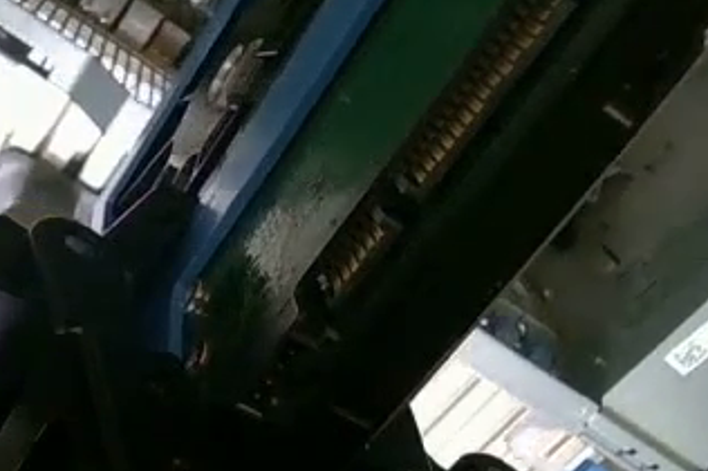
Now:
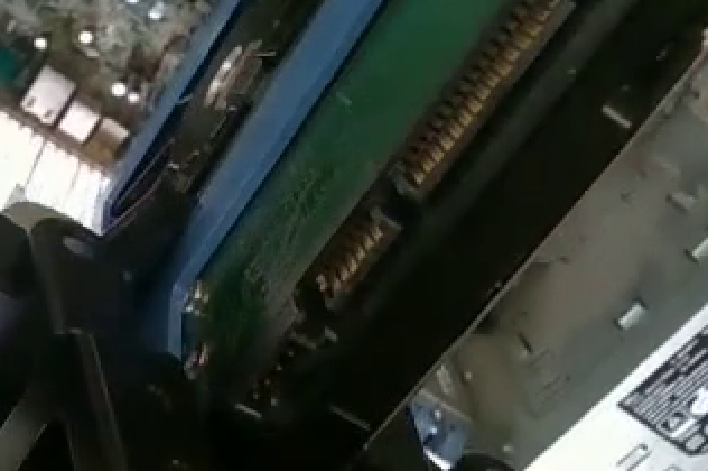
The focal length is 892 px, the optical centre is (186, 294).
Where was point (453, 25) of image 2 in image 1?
on the gripper
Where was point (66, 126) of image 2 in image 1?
[126, 28]
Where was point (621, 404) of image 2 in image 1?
out of view
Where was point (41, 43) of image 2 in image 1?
out of view
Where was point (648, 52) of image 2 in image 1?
on the gripper
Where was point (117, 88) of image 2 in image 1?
out of view
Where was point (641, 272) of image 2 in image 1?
out of view
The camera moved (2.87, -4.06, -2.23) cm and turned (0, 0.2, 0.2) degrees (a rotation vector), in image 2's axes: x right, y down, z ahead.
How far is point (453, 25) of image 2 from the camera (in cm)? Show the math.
In image 1: it moves with the camera, so can't triangulate
Depth ≈ 10.1 cm
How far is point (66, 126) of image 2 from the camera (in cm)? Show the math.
In image 1: (126, 28)
Lens distortion: small
Corrected for the turn = (126, 28) rotated by (0, -0.2, -0.2) degrees = (122, 28)
Shift in y = 28 - 126 = -98 px
Pixels from centre = 28 - 294 = -266 px
Depth = (focal length × move down - pixels from centre × move ahead) / shift = (892 × (-4.06) - (-266) × (-2.23)) / (-98) = (-3621.52 - 593.18) / (-98) = -4214.7 / (-98) = 43.0 cm
